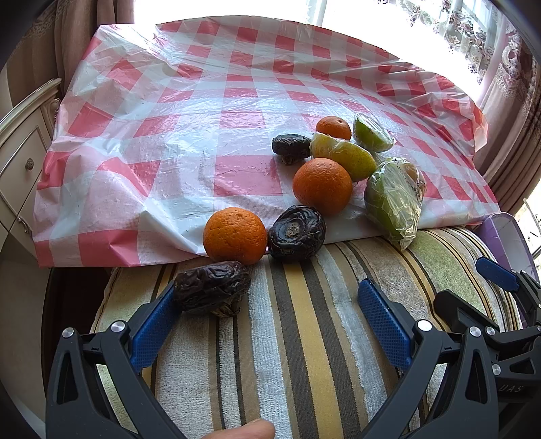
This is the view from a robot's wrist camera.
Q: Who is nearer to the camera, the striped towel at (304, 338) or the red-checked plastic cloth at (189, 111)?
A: The striped towel is nearer the lens.
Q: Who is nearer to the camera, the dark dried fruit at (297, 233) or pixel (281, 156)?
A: The dark dried fruit at (297, 233) is nearer the lens.
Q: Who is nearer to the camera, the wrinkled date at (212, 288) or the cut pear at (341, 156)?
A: The wrinkled date is nearer the lens.
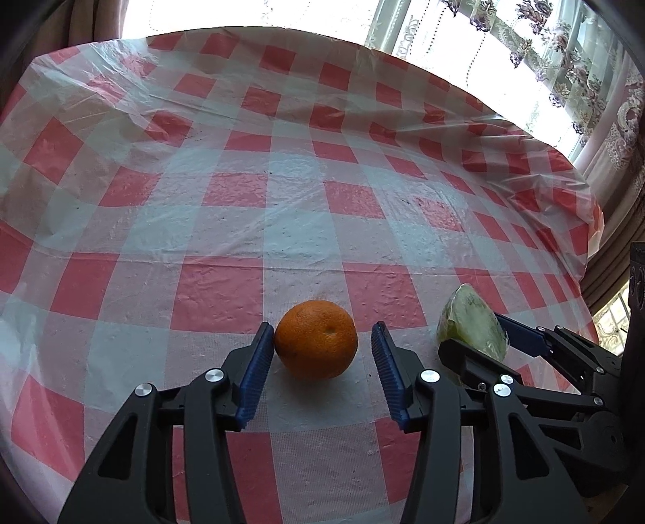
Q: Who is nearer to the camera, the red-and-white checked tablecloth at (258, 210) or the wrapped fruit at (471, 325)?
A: The wrapped fruit is nearer the lens.
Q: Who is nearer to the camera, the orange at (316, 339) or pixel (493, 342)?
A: The orange at (316, 339) is nearer the lens.
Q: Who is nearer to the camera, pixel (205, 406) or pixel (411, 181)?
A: Pixel (205, 406) is nearer the lens.
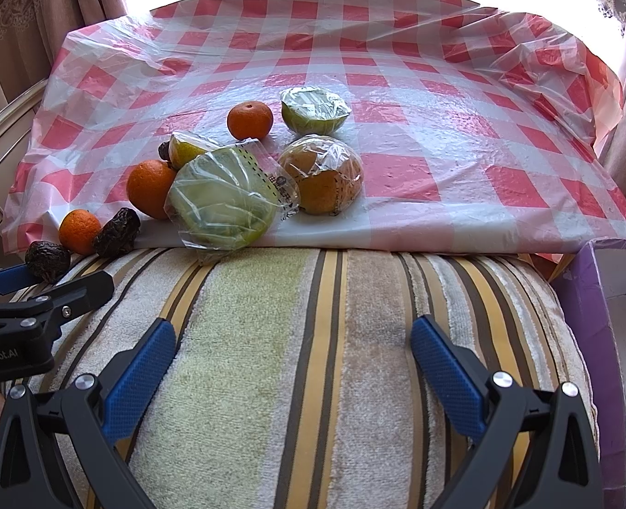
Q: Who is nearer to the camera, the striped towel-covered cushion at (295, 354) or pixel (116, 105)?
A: The striped towel-covered cushion at (295, 354) is nearer the lens.
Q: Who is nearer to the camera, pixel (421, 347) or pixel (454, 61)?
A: Pixel (421, 347) is nearer the lens.
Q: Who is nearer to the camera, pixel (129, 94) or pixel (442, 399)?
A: Pixel (442, 399) is nearer the lens.
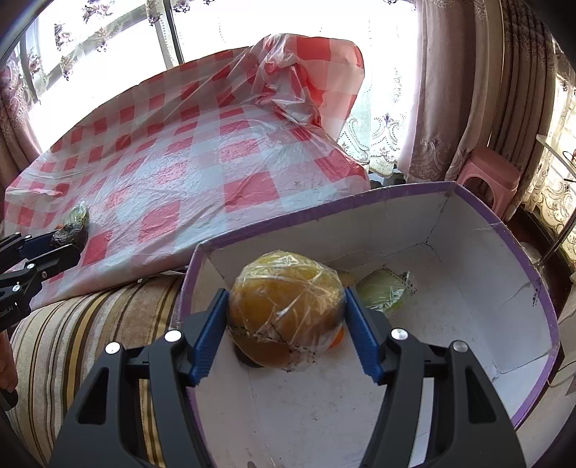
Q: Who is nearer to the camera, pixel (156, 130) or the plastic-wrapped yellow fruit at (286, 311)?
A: The plastic-wrapped yellow fruit at (286, 311) is nearer the lens.
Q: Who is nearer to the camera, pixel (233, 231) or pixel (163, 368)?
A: Pixel (163, 368) is nearer the lens.
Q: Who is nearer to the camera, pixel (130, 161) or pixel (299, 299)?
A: Pixel (299, 299) is nearer the lens.
